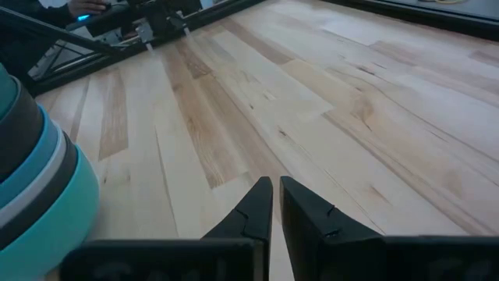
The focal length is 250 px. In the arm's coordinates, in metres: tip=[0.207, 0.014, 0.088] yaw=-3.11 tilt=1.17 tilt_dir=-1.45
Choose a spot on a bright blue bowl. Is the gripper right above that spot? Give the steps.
Bright blue bowl: pixel (26, 172)
Spot straight below the gripper: (298, 275)
Error right in the image ≈ -0.180 m
Error up in the image ≈ 0.049 m
Image right, in the arm's axes = (cos(yaw), sin(yaw)) = (cos(-3.11), sin(-3.11)) = (-1.000, -0.032)
Image up, in the arm's axes = (-sin(yaw), cos(yaw)) = (0.032, -1.000)
Move = error right * image right + error up * image up = -0.180 * (-1.000, -0.032) + 0.049 * (0.032, -1.000) = (0.182, -0.043) m
Target = tip + move = (0.207, 0.014) + (0.182, -0.043) = (0.389, -0.029) m
Length of the move = sqrt(0.182^2 + (-0.043)^2) = 0.187 m
Lined up (within 0.02 m)? 0.187 >= 0.02, so no
